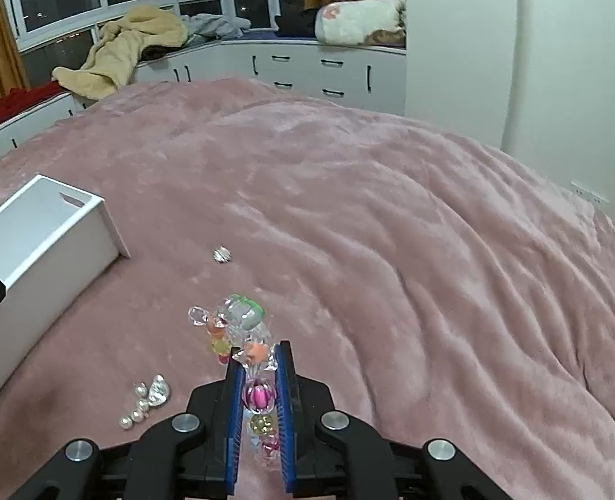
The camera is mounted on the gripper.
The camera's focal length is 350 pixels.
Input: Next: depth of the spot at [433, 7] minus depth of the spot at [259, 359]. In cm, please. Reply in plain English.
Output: Relative to the camera, the spot at [433, 7] is deeper than the spot at [259, 359] by 72.6 cm.
